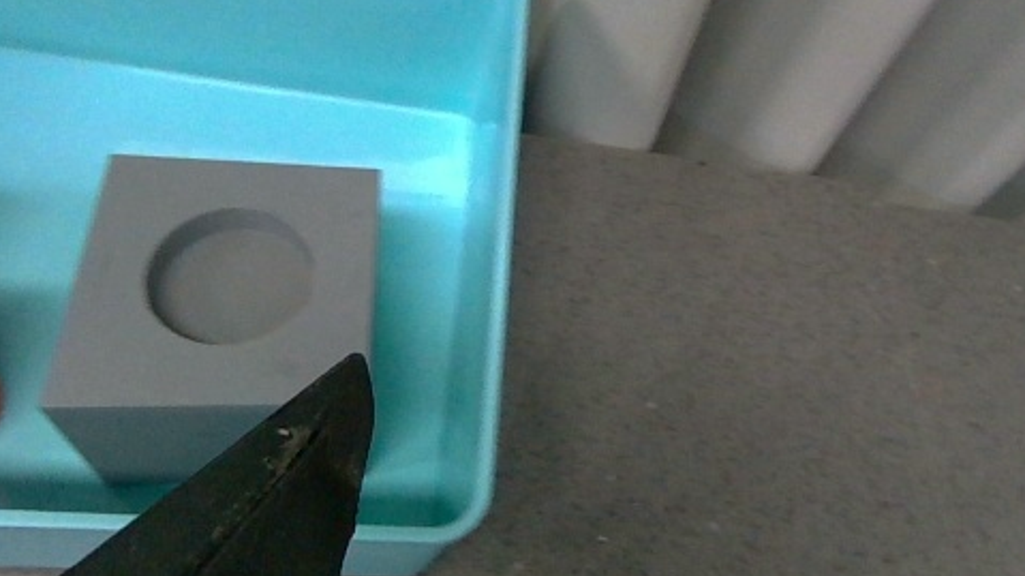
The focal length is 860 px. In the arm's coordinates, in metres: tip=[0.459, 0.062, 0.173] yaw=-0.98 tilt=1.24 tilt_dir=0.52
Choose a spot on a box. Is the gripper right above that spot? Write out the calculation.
Box: at (127, 20)
Where the gripper would land: below the picture
Gap right in the picture ≈ -0.198 m
Gap up in the picture ≈ 0.253 m
Picture right, in the arm's axes = (cos(yaw), sin(yaw)) = (cos(-0.98), sin(-0.98)) = (0.557, -0.830)
Picture up, in the arm's axes = (-sin(yaw), cos(yaw)) = (0.830, 0.557)
Move = gap right × picture right + gap up × picture up = -0.198 × (0.557, -0.830) + 0.253 × (0.830, 0.557) = (0.100, 0.305) m
Target = tip + move = (0.459, 0.062) + (0.100, 0.305) = (0.559, 0.367) m
Distance to move = √(0.100² + 0.305²) = 0.321 m
Lined up (within 0.02 m)? 0.321 ≥ 0.02, so no
